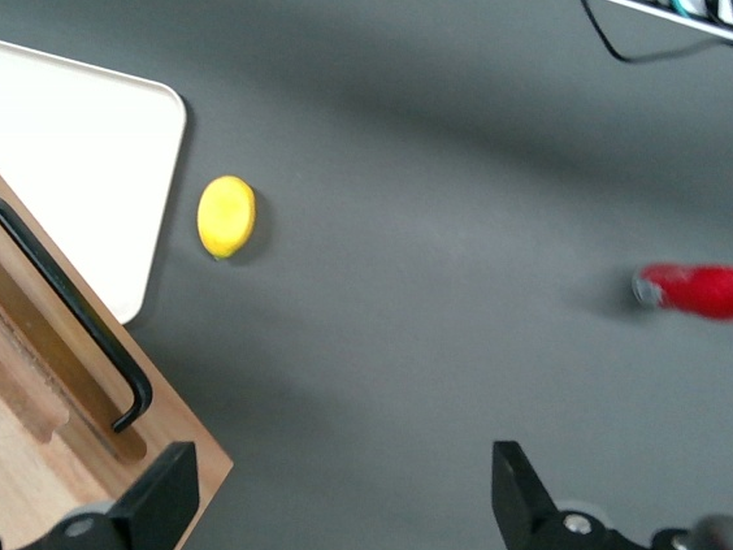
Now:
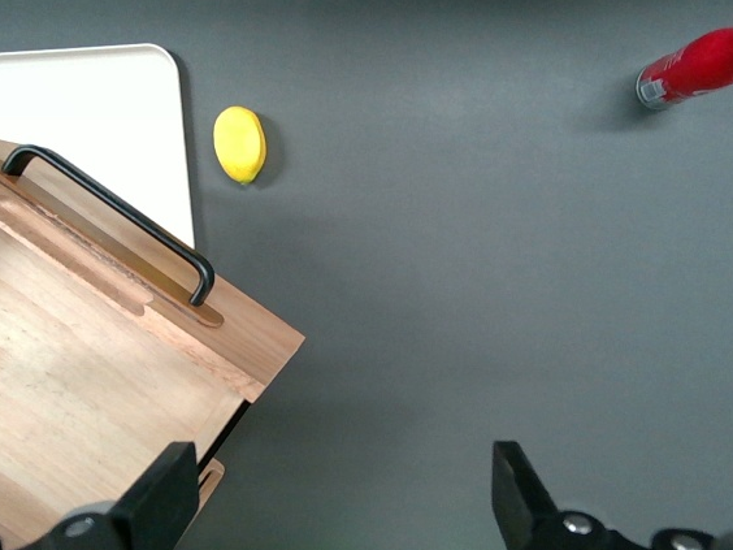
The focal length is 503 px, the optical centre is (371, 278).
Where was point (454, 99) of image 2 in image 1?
[457, 237]
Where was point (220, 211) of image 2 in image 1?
[183, 275]
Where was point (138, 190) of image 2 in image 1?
[100, 226]
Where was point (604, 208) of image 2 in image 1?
[574, 387]
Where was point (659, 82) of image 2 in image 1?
[658, 288]
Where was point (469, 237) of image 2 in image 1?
[434, 377]
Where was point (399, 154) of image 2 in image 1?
[388, 273]
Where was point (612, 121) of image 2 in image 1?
[603, 305]
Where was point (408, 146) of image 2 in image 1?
[399, 268]
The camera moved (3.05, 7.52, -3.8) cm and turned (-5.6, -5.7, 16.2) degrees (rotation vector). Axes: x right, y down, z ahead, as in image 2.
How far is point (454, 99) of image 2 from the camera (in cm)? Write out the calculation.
Match in image 1: (457, 237)
Lens distortion: small
Without the rotation = (457, 237) rotated by (5.6, 5.7, -16.2) degrees = (488, 156)
Parallax in y = 156 − 99 = 57 px
Pixels from centre = 156 − 278 = -122 px
Depth = (focal length × move down − pixels from centre × move ahead) ÷ parallax = (503 × 7.52 − (-122) × (-3.8)) ÷ 57 = (3782.56 − 463.6) ÷ 57 = 3318.96 ÷ 57 = 58.2 cm
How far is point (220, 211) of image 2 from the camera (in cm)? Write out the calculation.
Match in image 1: (183, 275)
Lens distortion: small
Without the rotation = (183, 275) rotated by (5.6, 5.7, -16.2) degrees = (237, 271)
Parallax in y = 271 − 211 = 60 px
Pixels from centre = 271 − 278 = -7 px
Depth = (focal length × move down − pixels from centre × move ahead) ÷ parallax = (503 × 7.52 − (-7) × (-3.8)) ÷ 60 = (3782.56 − 26.6) ÷ 60 = 3755.96 ÷ 60 = 62.6 cm
